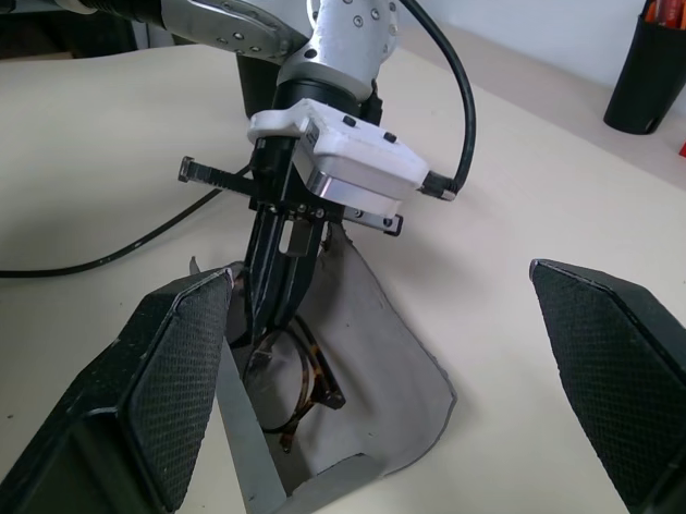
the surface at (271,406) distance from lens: 23.4 centimeters
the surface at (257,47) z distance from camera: 22.7 centimeters
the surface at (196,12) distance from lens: 21.4 centimeters
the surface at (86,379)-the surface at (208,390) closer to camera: the surface at (86,379)
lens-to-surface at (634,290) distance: 7.5 centimeters
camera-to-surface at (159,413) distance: 6.4 centimeters
